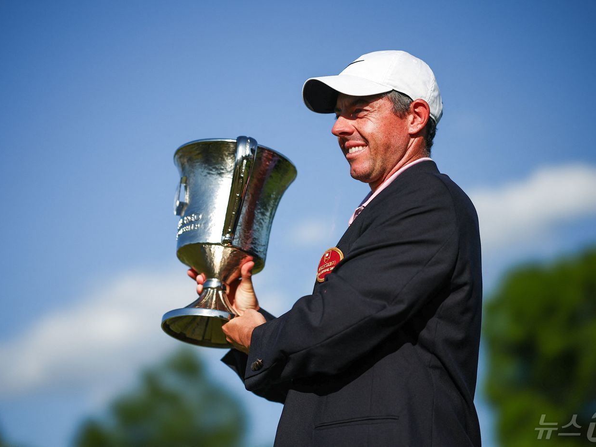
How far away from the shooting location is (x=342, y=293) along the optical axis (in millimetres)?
2671

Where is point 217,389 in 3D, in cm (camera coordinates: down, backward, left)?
(576, -2541, 280)

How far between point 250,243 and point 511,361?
763 inches

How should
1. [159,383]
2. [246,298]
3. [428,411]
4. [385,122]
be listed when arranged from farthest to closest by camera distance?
[159,383], [246,298], [385,122], [428,411]

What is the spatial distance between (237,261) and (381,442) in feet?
6.05

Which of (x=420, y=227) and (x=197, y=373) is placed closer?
(x=420, y=227)

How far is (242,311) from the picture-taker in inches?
163

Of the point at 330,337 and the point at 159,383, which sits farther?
the point at 159,383

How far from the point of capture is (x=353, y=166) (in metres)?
3.39

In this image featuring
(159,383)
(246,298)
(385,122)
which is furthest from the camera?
(159,383)

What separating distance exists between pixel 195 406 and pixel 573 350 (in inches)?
477

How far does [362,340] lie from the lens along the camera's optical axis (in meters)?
2.62

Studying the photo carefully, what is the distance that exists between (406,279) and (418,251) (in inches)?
4.9

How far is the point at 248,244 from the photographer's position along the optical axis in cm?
413

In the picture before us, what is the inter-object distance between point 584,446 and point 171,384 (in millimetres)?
13470

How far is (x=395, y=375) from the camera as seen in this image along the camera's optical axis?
264cm

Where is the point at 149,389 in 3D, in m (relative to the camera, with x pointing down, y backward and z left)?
(5.68, -25.09, 5.07)

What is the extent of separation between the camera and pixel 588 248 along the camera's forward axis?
2400 centimetres

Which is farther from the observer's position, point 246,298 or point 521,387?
point 521,387

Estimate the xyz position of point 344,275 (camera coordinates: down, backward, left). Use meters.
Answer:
(0.19, -2.74, -0.17)

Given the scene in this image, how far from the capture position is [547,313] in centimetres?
2230

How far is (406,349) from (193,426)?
72.6 ft

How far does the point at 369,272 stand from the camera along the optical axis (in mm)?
2671
